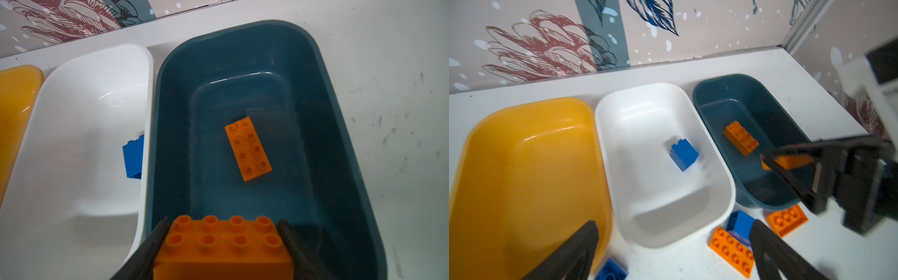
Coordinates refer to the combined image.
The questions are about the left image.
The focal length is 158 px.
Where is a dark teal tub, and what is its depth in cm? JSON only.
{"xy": [242, 61], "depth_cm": 20.2}
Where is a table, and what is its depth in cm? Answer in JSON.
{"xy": [388, 97], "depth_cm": 18.3}
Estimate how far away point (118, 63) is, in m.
0.22
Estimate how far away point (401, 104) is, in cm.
17.8
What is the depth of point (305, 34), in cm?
15.2
